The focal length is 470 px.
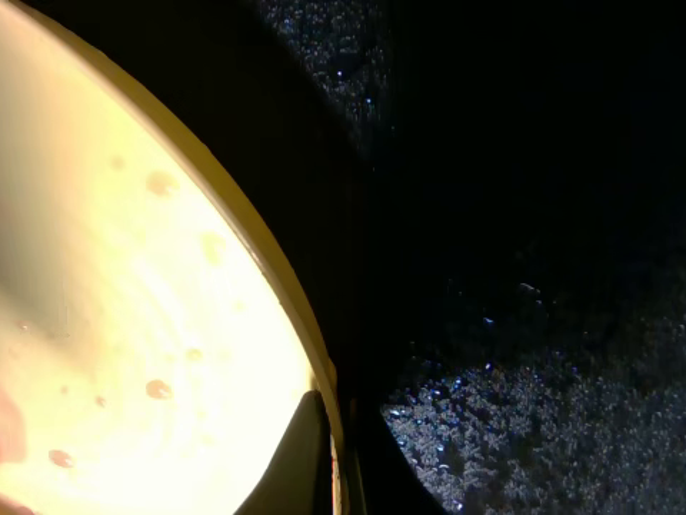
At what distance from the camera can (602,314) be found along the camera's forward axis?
79 mm

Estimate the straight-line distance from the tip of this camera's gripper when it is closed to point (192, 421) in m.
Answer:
0.035

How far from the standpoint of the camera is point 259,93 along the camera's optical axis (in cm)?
7.3

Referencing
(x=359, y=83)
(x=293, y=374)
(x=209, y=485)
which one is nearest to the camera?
(x=359, y=83)

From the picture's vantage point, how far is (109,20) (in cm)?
7.2

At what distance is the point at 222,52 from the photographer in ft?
0.233

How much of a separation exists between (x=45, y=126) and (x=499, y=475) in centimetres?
11.4

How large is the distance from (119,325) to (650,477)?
114 mm

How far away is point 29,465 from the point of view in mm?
133

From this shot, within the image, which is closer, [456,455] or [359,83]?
[359,83]

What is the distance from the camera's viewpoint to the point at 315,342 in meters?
0.089

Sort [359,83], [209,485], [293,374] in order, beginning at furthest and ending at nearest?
[209,485] > [293,374] > [359,83]

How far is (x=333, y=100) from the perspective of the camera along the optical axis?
7.3 cm

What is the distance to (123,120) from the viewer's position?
78 millimetres

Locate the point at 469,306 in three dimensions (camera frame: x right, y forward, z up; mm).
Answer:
(22, 84, -9)

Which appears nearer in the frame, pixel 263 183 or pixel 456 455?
pixel 263 183

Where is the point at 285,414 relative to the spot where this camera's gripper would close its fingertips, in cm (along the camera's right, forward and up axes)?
(-0.8, 0.4, 0.1)

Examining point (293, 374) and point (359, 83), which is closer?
point (359, 83)

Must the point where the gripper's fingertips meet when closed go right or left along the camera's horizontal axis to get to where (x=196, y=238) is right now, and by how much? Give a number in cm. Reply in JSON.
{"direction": "left", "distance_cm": 2.3}

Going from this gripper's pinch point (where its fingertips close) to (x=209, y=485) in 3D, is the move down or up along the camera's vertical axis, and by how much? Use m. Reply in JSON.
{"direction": "down", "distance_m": 0.024}

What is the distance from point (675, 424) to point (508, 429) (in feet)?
0.094

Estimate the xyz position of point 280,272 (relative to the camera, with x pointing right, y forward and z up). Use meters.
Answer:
(-0.012, 0.086, -0.003)

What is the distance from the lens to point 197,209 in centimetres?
8.3

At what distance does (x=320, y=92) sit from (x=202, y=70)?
0.064ft

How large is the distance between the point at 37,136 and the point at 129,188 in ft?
0.064

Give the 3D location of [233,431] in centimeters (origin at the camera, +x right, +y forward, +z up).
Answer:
(-2.5, 10.6, -4.0)

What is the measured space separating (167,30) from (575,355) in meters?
0.088
